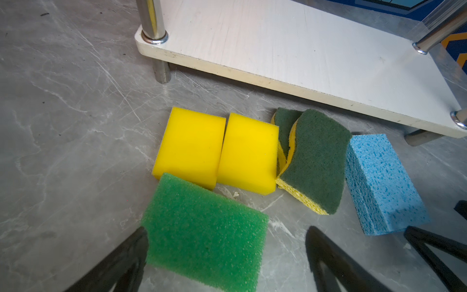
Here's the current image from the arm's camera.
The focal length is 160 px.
Is 9 centimetres more than the distance from the fingertips to the green sponge at <204, 235>? yes
